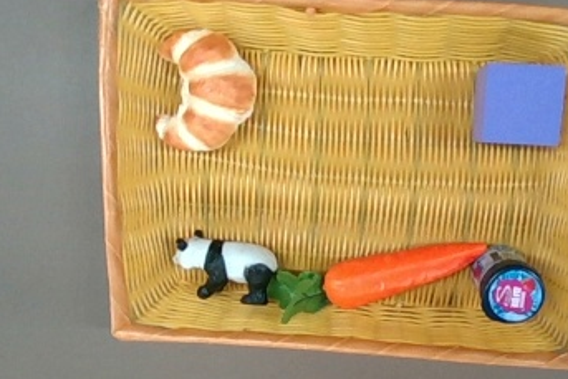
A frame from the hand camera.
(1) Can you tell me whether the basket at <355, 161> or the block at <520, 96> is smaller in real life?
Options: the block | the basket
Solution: the block
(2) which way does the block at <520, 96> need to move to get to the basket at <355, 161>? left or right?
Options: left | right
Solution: left
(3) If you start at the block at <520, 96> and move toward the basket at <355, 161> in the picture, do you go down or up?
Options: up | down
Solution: down
